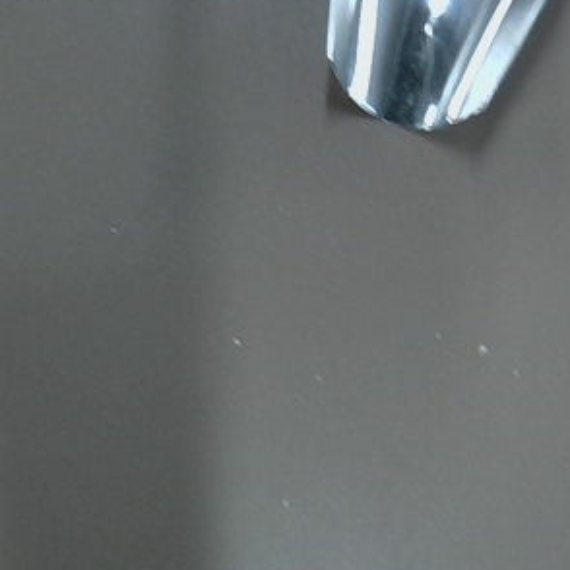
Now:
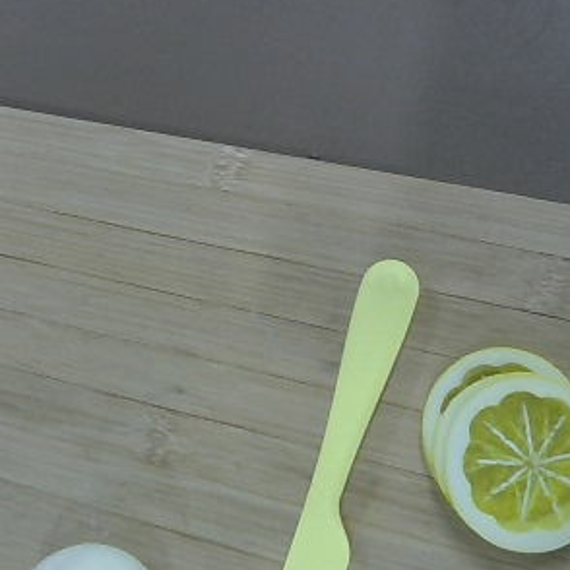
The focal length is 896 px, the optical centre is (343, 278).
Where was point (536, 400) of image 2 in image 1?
out of view
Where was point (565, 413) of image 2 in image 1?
out of view
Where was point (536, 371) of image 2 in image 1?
out of view
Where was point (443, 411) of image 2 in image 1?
out of view
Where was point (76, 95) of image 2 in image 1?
out of view
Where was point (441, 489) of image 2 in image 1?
out of view
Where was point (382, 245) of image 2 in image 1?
out of view
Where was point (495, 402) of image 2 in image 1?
out of view
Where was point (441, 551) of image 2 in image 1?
out of view
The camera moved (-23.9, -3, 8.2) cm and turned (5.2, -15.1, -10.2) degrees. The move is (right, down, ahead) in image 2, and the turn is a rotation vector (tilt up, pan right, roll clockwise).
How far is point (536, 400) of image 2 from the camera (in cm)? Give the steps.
Same point in image 1: out of view, so can't triangulate
Estimated depth ≈ 31.3 cm
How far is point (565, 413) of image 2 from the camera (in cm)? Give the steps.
Same point in image 1: out of view, so can't triangulate
Estimated depth ≈ 30.9 cm
